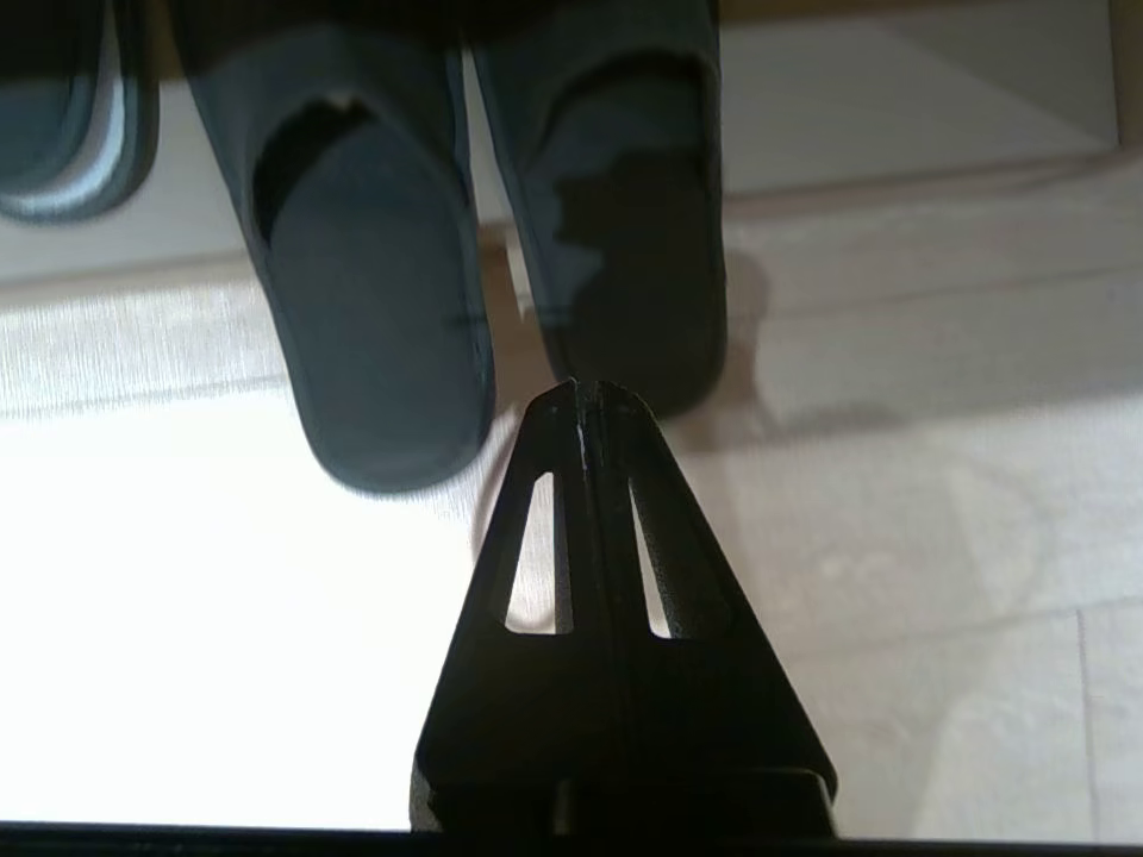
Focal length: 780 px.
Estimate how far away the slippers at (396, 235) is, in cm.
33.2
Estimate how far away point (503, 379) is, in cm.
43.3
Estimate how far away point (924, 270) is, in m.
0.45
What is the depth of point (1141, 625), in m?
0.47
